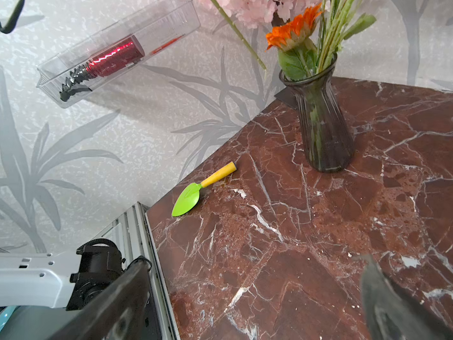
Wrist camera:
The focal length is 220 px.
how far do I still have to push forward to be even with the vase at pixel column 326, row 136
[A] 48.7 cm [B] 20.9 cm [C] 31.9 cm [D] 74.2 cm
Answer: [C]
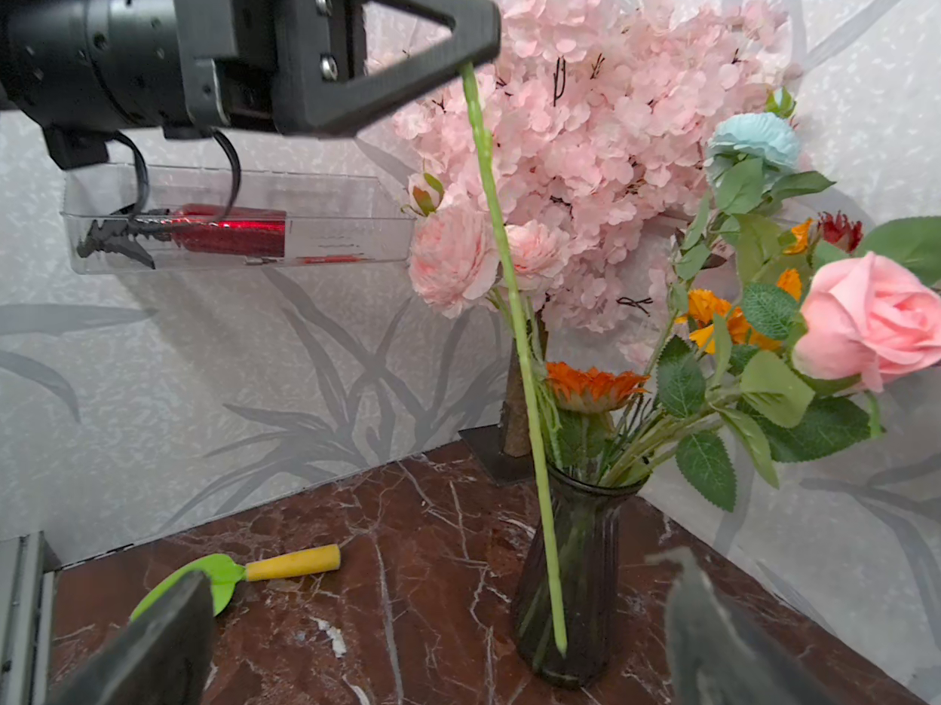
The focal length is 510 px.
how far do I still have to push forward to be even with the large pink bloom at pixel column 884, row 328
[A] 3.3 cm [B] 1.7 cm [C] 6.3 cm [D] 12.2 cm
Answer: [D]
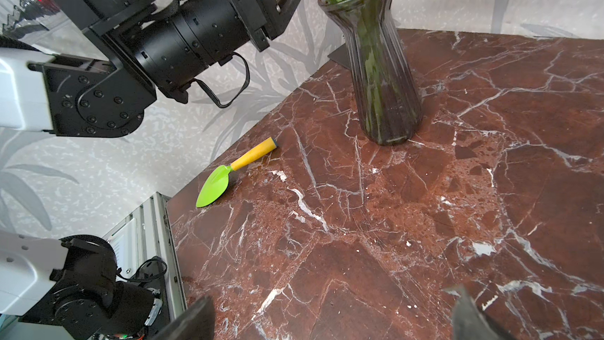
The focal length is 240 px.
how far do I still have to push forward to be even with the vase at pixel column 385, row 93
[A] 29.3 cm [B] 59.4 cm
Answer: [A]
